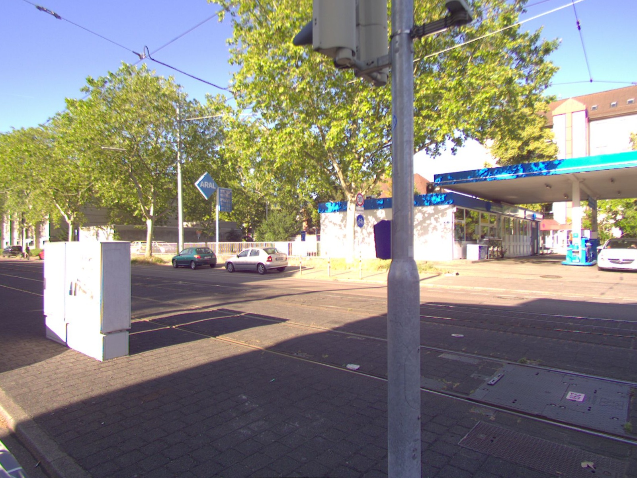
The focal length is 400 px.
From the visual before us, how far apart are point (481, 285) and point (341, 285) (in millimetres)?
5128

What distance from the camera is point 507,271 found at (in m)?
18.6

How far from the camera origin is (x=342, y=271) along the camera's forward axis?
2109 cm

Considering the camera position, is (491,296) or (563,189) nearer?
(491,296)

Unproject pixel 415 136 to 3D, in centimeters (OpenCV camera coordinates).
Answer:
(46, -47, 191)

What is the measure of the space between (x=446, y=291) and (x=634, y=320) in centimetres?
614

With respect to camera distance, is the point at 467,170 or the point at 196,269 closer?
the point at 467,170

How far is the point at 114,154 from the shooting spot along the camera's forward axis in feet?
92.8

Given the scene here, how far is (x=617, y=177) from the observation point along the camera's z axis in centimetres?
2162

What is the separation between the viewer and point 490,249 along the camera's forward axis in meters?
25.4

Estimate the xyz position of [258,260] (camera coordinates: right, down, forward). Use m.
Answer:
(-3.25, 1.11, 21.19)

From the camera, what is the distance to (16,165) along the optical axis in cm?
3818

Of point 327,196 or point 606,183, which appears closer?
point 606,183

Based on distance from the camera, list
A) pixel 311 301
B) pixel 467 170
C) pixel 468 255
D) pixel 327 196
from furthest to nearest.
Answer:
pixel 327 196, pixel 468 255, pixel 467 170, pixel 311 301

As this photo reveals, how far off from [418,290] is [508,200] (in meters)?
22.7

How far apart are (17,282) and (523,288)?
1893cm

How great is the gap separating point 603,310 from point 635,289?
18.1 feet

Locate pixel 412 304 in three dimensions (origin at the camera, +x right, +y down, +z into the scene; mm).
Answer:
(2078, 1416, 8962)

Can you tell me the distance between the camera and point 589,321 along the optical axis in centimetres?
703

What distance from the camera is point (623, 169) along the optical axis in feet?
63.8

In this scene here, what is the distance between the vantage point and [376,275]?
1861cm

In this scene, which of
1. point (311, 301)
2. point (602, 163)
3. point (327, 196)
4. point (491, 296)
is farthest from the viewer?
point (327, 196)

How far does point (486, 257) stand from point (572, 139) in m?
36.4
